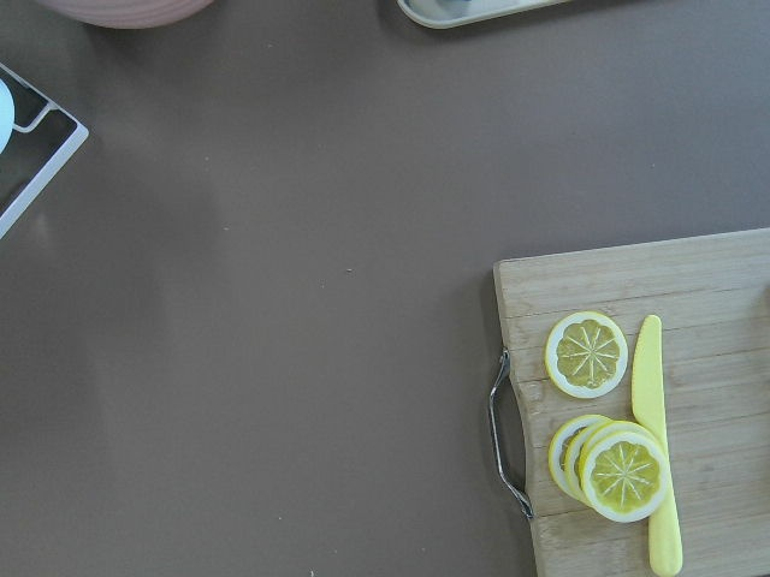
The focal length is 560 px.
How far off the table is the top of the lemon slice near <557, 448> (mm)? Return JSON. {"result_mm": 22}
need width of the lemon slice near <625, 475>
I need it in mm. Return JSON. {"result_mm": 57}
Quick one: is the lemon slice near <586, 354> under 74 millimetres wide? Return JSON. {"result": true}
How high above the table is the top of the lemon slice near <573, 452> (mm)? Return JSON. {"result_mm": 27}
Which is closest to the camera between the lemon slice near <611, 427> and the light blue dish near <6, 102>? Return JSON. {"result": "light blue dish"}
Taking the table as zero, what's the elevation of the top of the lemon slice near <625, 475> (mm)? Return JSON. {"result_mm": 33}
